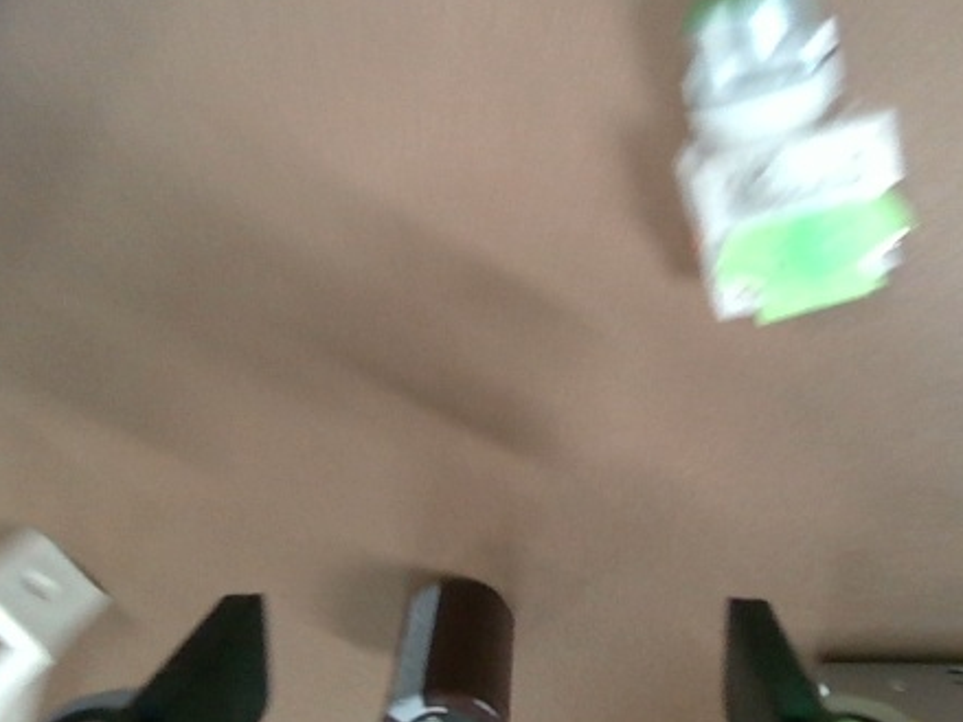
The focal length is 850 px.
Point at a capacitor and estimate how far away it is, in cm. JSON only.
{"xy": [450, 690], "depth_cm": 19.1}
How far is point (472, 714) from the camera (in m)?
0.190
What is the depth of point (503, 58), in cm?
18.4
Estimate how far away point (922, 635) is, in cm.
23.3
